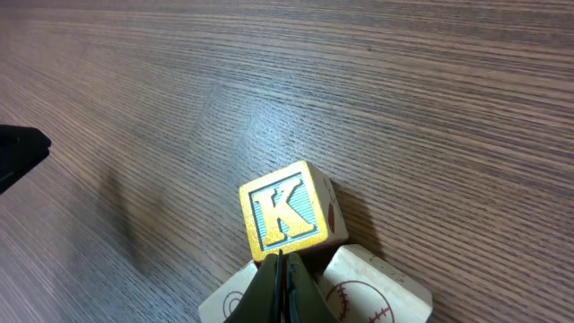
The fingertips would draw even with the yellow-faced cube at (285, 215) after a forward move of 1.3 cm.
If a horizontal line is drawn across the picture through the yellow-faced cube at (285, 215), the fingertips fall below it.
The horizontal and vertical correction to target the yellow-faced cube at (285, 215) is 0.1 cm right and 1.1 cm up.
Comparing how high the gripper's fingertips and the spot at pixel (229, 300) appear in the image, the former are higher.
